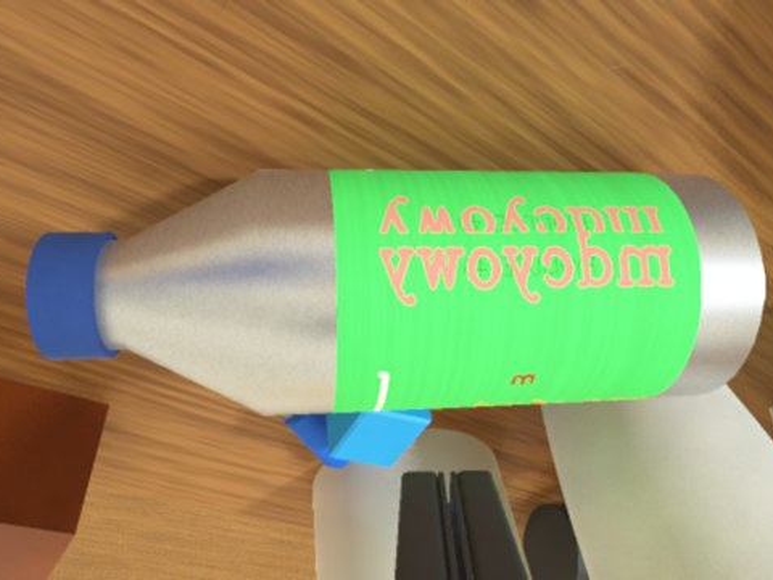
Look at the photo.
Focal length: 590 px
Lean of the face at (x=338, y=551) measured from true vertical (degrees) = 0 degrees
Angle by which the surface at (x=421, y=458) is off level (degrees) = 90 degrees
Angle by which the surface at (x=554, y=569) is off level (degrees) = 90 degrees
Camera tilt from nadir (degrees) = 43 degrees
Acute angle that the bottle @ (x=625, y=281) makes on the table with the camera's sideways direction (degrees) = 5 degrees
